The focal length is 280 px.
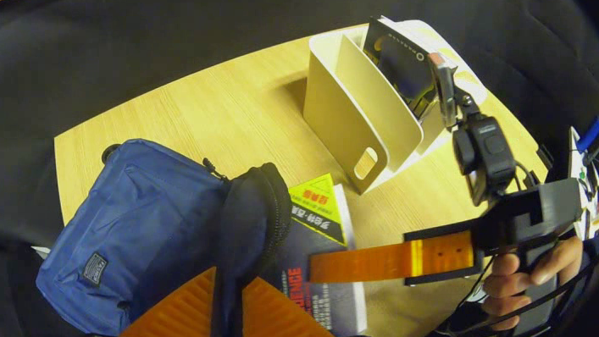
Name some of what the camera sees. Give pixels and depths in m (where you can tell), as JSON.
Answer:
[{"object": "blue schoolbag", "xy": [128, 243], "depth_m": 0.304}, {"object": "dark-covered book", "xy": [327, 243]}, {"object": "wooden tabletop", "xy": [230, 107], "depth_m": 0.559}, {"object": "small dark label", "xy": [93, 270], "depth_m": 0.266}, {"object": "cream plastic bookshelf", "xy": [357, 107], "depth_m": 0.382}]

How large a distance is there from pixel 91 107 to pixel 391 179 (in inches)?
26.23

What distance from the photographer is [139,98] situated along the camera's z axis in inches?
21.04

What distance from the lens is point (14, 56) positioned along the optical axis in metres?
0.222

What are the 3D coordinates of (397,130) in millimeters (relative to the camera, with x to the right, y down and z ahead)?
(175, -71, 451)

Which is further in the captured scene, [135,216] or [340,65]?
[340,65]

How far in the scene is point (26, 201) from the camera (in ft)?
1.330

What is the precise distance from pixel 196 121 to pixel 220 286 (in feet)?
1.592

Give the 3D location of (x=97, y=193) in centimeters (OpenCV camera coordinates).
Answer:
(-28.9, 4.5, 31.2)

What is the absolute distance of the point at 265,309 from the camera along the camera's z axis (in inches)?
3.90

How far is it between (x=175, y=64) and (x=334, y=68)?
0.341 metres

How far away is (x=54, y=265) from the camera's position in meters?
0.243

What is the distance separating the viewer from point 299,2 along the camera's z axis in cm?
52.1

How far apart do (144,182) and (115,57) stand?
0.985ft

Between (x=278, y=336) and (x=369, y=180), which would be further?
(x=369, y=180)

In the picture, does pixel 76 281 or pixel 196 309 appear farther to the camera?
pixel 76 281

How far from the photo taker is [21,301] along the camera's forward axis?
270mm

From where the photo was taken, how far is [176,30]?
426mm
